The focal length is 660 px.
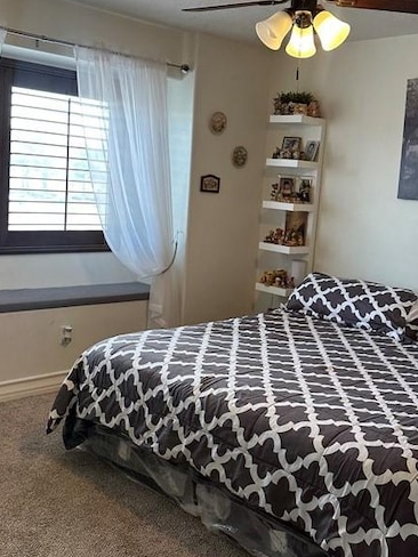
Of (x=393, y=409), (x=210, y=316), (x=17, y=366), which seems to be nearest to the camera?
(x=393, y=409)

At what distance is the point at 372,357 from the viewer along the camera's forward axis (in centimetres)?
339

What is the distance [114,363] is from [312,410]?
3.44 ft

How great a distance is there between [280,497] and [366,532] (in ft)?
1.24

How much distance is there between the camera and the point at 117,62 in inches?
166

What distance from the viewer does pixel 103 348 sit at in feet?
10.9

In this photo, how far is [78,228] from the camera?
4.73 metres

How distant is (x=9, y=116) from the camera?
4277 mm

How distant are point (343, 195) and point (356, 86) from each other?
765mm

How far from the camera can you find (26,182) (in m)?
4.42

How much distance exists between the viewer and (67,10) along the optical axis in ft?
13.3

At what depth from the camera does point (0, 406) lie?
4014 mm

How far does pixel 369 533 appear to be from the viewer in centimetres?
214

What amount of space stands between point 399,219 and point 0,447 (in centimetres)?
278

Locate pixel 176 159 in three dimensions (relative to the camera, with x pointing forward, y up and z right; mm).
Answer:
(4703, 851, -229)

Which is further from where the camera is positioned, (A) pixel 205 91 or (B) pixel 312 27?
(A) pixel 205 91

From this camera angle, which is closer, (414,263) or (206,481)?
(206,481)

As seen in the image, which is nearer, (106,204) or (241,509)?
(241,509)

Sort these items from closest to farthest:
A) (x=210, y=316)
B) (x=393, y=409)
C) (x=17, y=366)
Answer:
1. (x=393, y=409)
2. (x=17, y=366)
3. (x=210, y=316)

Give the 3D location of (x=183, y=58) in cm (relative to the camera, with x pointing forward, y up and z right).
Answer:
(458, 153, -18)

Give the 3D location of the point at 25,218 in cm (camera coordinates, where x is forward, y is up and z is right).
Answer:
(446, 40, -121)

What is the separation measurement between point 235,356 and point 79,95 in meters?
2.01

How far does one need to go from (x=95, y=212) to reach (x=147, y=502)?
2.36m
